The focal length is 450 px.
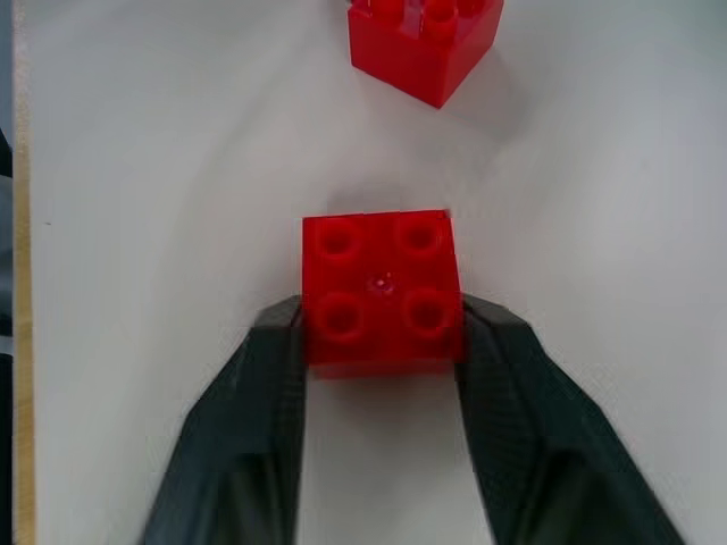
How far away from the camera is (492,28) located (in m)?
0.129

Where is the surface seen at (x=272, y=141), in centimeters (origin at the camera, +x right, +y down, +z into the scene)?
(-2.5, -3.8, 13.2)

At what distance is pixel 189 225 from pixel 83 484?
0.216 ft

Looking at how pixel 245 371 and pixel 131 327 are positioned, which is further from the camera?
pixel 131 327

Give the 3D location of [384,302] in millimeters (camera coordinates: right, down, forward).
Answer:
(5, 6, 85)

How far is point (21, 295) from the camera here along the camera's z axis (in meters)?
0.115

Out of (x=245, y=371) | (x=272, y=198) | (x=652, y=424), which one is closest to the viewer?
(x=245, y=371)

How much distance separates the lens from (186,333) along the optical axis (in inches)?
4.35

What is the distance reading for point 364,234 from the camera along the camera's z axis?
89 mm

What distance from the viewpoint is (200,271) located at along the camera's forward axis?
11.7 cm

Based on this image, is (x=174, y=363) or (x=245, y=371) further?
(x=174, y=363)

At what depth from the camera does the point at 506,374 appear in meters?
0.066

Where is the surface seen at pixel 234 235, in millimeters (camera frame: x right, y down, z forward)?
(-32, -9, 120)

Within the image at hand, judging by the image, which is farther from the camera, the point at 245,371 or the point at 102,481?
the point at 102,481

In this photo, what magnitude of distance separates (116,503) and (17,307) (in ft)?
0.184

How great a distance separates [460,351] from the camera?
8.2cm

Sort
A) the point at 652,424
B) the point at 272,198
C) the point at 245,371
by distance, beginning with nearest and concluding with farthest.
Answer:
the point at 245,371 < the point at 652,424 < the point at 272,198

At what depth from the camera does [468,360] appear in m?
0.080

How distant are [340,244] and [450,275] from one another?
0.073ft

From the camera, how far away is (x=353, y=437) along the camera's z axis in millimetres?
94

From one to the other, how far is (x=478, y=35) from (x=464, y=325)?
0.086m

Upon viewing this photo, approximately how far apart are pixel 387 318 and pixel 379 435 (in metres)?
0.027

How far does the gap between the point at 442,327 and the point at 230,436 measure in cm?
4.1
